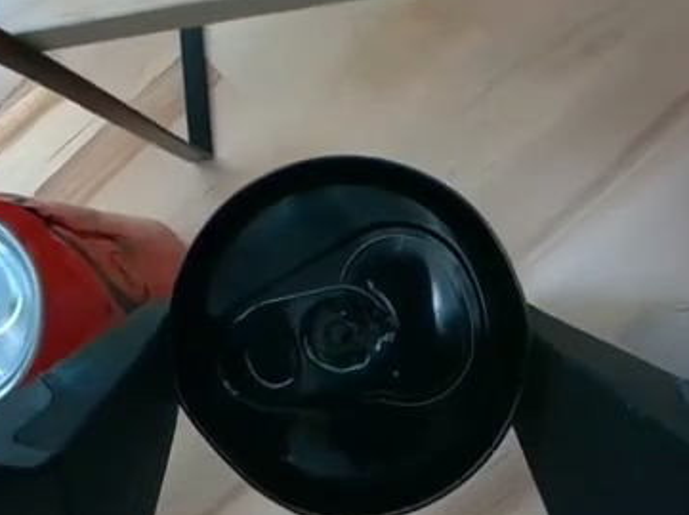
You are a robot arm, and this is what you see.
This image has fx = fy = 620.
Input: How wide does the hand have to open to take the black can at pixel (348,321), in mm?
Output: 53
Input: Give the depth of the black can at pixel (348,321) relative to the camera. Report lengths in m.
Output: 0.09
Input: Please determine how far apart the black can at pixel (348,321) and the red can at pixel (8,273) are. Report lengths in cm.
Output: 10
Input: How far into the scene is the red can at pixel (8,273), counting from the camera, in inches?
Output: 6
